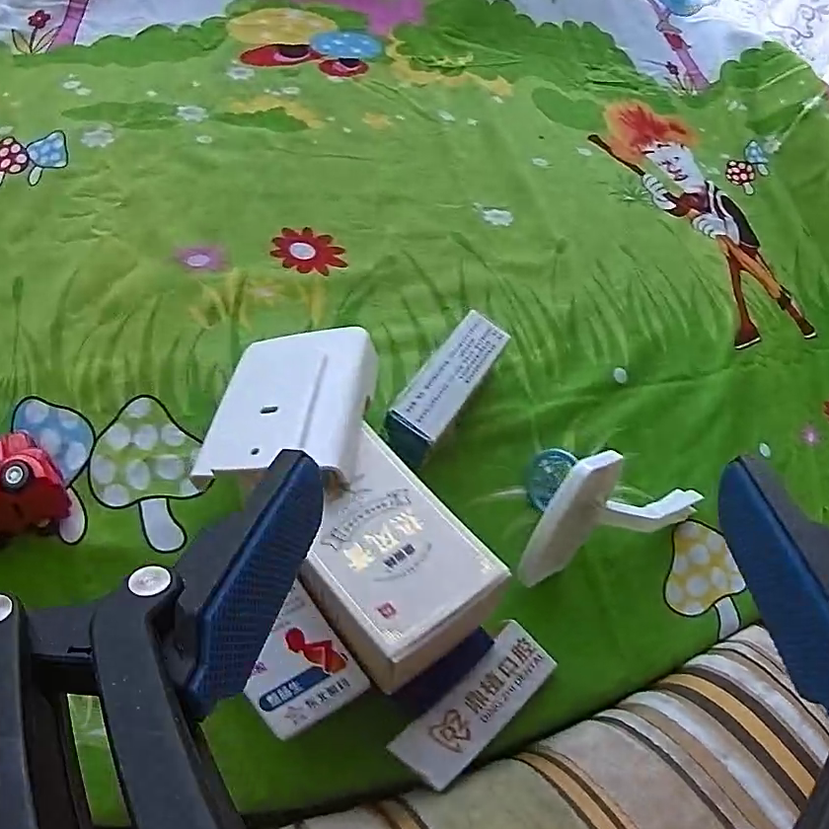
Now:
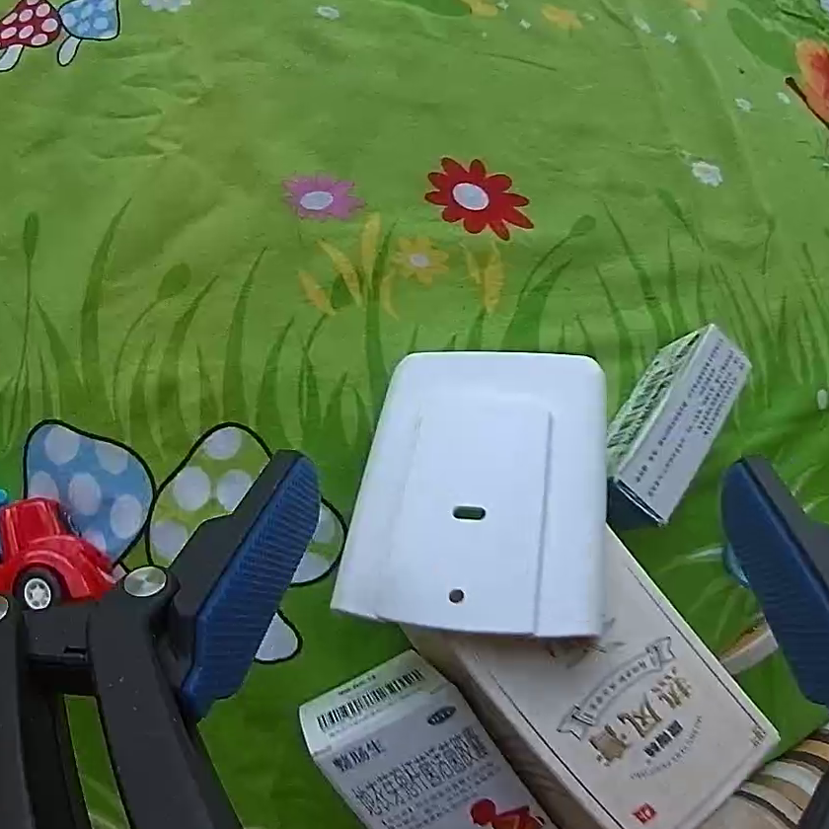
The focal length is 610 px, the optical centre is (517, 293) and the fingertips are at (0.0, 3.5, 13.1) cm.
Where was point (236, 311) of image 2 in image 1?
[147, 328]
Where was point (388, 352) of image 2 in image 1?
[244, 349]
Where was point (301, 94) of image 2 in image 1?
[188, 194]
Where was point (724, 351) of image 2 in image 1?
[484, 327]
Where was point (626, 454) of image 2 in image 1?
[400, 396]
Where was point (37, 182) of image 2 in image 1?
[19, 257]
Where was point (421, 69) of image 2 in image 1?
[269, 171]
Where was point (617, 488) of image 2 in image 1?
[391, 416]
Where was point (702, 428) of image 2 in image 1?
[463, 378]
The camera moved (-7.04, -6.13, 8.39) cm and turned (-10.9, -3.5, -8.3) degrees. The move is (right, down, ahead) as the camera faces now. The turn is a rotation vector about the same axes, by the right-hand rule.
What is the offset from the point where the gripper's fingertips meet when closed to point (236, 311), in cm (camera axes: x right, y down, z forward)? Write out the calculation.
Same point in image 1: (147, 328)
Lens distortion: significant, but it mostly cancels in the depth
Corrected for the turn = (147, 328) rotated by (10.9, 3.5, 8.3) degrees = (198, 162)
Parallax in y = 162 − 311 = -149 px
Pixels from centre = 162 − 293 = -131 px
Depth = (focal length × move down − pixels from centre × move ahead) / parallax = (610 × (-6.13) − (-131) × 8.39) / (-149) = (-3739.3 − (-1099.09)) / (-149) = -2640.21 / (-149) = 17.7 cm
Right of the camera ≈ -8.8 cm
Down from the camera ≈ 0.6 cm
Offset = (right, down, depth) − fingertips = (-8.8, 0.6, 17.7) − (0.0, 3.5, 13.1) = (-8.8, -2.9, 4.6) cm
Between the fingers? no
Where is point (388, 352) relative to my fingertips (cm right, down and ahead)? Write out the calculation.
Same point in image 1: (244, 349)
Lens distortion: significant, but it mostly cancels in the depth
Corrected for the turn = (244, 349) rotated by (10.9, 3.5, 8.3) degrees = (289, 196)
Parallax in y = 196 − 352 = -156 px
Pixels from centre = 196 − 293 = -97 px
Depth = (focal length × move down − pixels from centre × move ahead) / parallax = (610 × (-6.13) − (-97) × 8.39) / (-156) = (-3739.3 − (-813.83)) / (-156) = -2925.47 / (-156) = 18.8 cm
Right of the camera = (x − centre x) × depth / focal length = (388 − 517) × 18.8 / 610 = -4.0 cm
Down from the camera = (y − centre y) × depth / focal length = (352 − 293) × 18.8 / 610 = 1.8 cm
Offset = (right, down, depth) − fingertips = (-4.0, 1.8, 18.8) − (0.0, 3.5, 13.1) = (-4.0, -1.7, 5.7) cm
Between the fingers? no
